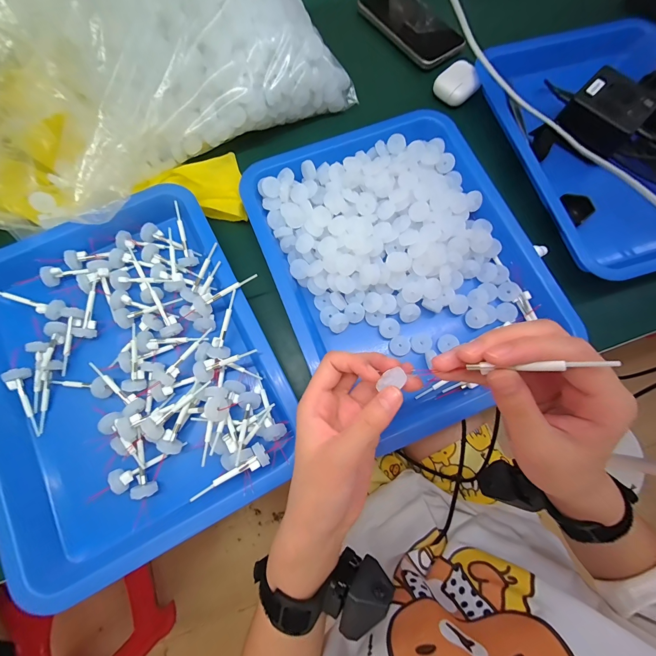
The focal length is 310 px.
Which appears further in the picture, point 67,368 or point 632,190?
point 632,190

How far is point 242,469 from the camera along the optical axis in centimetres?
26.5

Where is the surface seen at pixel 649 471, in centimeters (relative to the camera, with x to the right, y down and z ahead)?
(88.1, 39.1, 84.8)

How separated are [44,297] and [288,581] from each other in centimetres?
35.4

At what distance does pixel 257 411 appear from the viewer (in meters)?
0.300

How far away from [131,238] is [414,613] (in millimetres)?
456

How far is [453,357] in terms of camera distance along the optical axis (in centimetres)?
17.5

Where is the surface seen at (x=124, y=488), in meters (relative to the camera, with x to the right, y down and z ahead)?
(-0.182, 0.144, 0.277)

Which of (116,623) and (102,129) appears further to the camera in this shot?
(116,623)

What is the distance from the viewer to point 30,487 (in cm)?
27.9

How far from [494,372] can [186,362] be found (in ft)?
0.883

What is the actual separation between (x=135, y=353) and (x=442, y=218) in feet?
1.113

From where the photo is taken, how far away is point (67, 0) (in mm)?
322

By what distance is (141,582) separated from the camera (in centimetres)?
80.3

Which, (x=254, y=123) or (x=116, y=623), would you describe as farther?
(x=116, y=623)

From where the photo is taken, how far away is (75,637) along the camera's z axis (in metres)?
0.865

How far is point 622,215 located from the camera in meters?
0.368

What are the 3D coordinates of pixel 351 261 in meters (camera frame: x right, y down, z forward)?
(0.024, -0.067, 0.312)

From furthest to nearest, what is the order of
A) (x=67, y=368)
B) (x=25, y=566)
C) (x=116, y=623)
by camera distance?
(x=116, y=623)
(x=67, y=368)
(x=25, y=566)

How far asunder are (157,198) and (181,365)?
18.3cm

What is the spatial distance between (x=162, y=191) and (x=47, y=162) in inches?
5.71

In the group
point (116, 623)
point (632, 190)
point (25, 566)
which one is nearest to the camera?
point (25, 566)

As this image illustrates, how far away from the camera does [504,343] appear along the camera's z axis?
6.25 inches
